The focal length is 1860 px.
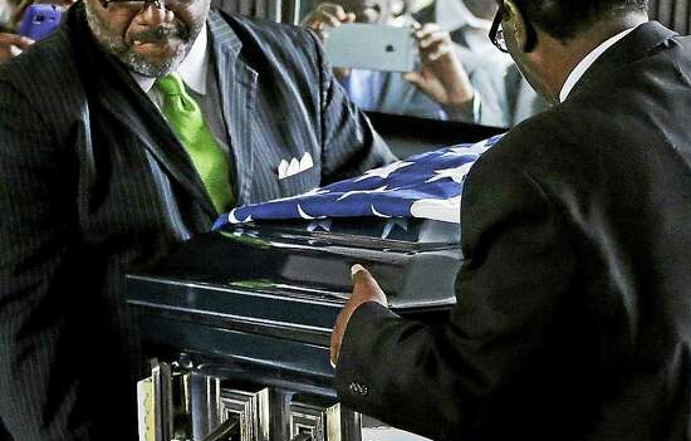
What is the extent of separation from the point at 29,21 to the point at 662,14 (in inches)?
48.4

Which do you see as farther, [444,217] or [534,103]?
[534,103]

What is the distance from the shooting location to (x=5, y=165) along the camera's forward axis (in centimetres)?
271

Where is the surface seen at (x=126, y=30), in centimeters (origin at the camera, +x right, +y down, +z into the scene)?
(-32, -28, 273)

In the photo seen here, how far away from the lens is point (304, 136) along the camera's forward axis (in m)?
3.06

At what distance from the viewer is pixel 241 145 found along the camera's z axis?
116 inches

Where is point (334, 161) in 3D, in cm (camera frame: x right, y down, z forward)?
(-2, -10, 316)

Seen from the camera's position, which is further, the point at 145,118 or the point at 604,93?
the point at 145,118

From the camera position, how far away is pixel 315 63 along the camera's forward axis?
3154 mm

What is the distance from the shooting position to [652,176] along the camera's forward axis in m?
2.22

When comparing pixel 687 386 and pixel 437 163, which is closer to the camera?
pixel 687 386

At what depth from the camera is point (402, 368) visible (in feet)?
7.41

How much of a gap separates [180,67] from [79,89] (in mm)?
198

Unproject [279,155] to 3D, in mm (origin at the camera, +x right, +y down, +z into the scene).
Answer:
(-107, -106, 3012)

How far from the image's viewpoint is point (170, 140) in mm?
2799

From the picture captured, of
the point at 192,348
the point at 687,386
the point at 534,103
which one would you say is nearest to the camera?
the point at 687,386

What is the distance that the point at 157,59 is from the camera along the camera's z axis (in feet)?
9.06

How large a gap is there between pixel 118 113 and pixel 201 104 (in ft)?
0.72

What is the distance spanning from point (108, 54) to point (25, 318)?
42 centimetres

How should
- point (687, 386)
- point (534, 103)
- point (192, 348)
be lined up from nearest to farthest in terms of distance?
point (687, 386) < point (192, 348) < point (534, 103)

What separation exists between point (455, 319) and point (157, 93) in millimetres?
848

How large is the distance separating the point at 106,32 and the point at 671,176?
3.09 feet

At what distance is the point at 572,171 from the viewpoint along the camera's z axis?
7.17ft
